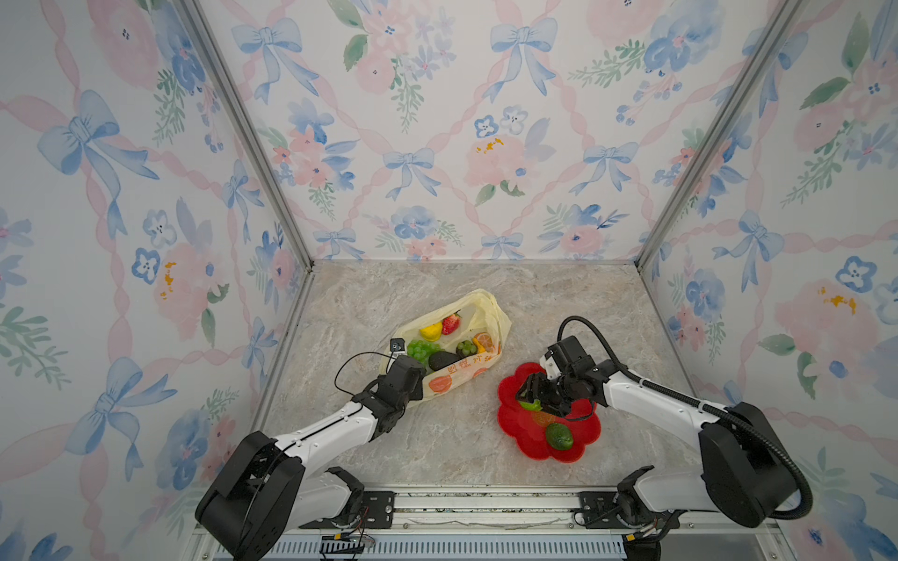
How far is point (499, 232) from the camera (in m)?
1.178
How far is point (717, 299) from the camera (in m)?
0.909
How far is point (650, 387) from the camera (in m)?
0.562
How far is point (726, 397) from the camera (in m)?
0.881
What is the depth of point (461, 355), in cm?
95.9
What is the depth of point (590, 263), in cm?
124.0
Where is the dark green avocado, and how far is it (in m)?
(558, 434), 0.802 m
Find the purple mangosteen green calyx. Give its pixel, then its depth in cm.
(466, 348), 94.9 cm
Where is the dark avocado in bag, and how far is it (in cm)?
(438, 360), 93.5 cm
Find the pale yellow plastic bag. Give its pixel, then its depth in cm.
(452, 345), 101.8 cm
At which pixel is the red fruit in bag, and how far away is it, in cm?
(450, 324), 102.0 cm
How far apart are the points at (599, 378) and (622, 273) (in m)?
0.697
